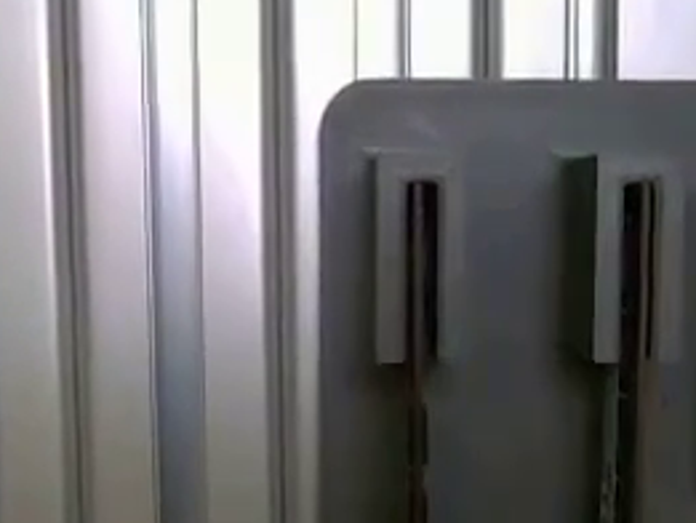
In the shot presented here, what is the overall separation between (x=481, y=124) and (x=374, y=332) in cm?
4.3

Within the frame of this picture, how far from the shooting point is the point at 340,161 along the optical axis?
19.4 cm

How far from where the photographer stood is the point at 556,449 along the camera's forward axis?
0.644 feet

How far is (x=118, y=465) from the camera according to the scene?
203 mm

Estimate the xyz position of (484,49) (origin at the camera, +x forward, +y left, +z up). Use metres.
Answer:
(0.202, -0.026, 0.040)

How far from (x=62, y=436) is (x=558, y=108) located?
11.3 centimetres

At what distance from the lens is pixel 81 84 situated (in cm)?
20.1

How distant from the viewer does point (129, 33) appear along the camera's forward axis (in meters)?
0.201

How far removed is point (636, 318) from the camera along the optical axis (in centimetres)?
19.1

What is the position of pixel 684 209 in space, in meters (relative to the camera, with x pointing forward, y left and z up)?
(0.194, -0.061, 0.009)

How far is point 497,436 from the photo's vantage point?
0.196 meters

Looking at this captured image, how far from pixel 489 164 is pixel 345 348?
1.68 inches

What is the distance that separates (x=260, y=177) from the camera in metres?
0.202

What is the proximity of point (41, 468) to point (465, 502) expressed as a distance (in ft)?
0.269

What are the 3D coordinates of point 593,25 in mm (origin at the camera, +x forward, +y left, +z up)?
(203, -46, 44)

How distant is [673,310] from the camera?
18.4 cm

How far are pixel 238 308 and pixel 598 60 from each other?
0.083 meters

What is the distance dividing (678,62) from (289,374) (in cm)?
9.5
